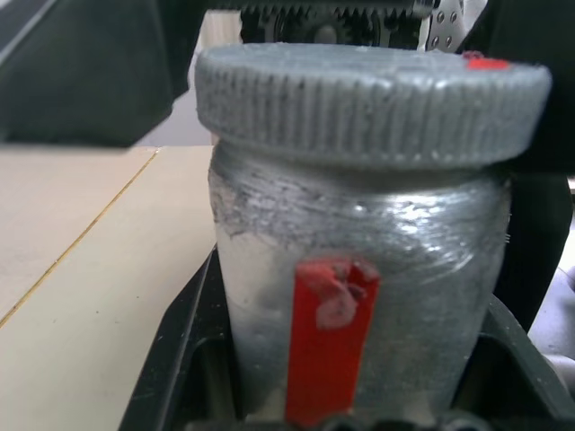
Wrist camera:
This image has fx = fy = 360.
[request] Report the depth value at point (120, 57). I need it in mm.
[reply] 70 millimetres
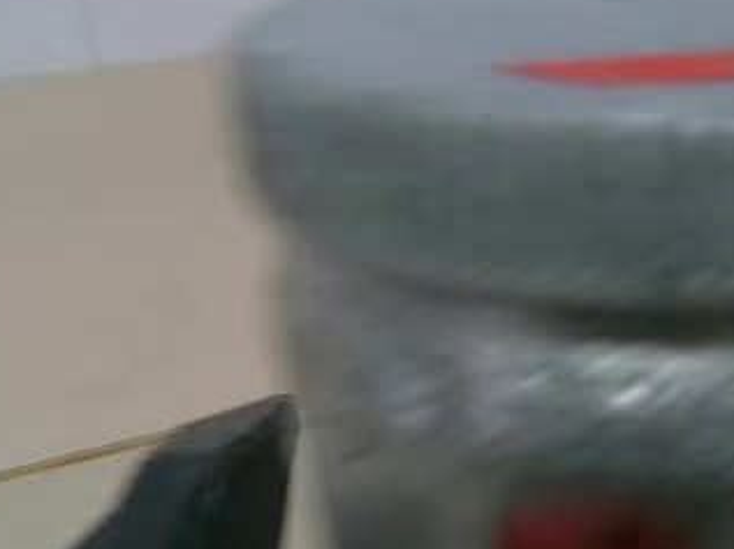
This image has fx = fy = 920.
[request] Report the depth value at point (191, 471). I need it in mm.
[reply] 79 millimetres
